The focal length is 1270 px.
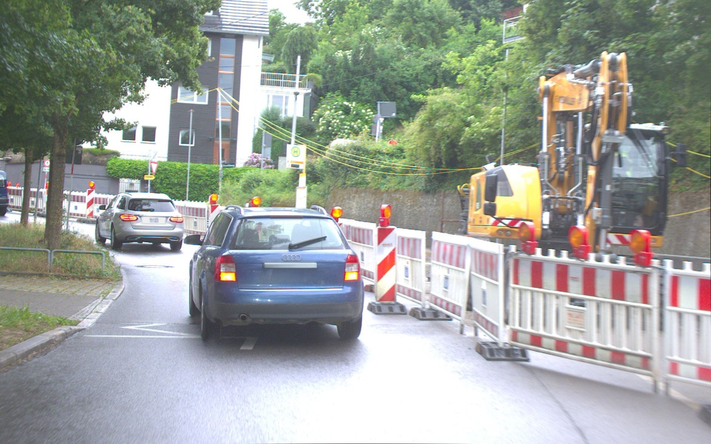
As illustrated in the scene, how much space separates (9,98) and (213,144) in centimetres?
6065

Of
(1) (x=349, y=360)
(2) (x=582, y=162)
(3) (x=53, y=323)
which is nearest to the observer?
(1) (x=349, y=360)

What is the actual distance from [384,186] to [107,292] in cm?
2764

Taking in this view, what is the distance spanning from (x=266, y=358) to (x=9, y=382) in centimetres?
264

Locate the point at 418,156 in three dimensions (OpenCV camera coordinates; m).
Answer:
(2.32, -2.13, 44.80)

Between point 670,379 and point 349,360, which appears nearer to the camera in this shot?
point 670,379

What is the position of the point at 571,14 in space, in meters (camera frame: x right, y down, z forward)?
(5.41, -4.98, 31.35)

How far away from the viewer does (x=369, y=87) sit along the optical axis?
247ft

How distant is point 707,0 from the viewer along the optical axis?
27.4m

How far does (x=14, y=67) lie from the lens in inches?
490

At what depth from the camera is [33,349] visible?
38.9 feet

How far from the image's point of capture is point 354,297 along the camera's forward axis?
12.5 m

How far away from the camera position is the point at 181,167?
2748 inches

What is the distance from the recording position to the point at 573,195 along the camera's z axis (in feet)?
65.9

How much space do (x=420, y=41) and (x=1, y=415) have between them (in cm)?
7215

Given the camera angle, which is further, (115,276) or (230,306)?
(115,276)

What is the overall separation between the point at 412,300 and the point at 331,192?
99.7 ft

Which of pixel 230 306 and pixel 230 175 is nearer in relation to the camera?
pixel 230 306

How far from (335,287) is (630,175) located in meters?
8.95

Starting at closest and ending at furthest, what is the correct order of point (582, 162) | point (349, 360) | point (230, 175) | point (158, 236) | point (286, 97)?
point (349, 360) → point (582, 162) → point (158, 236) → point (230, 175) → point (286, 97)

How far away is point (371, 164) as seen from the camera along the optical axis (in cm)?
4731

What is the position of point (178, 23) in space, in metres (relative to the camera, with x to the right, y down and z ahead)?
(-3.32, -3.66, 24.11)

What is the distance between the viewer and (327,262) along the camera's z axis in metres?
12.5
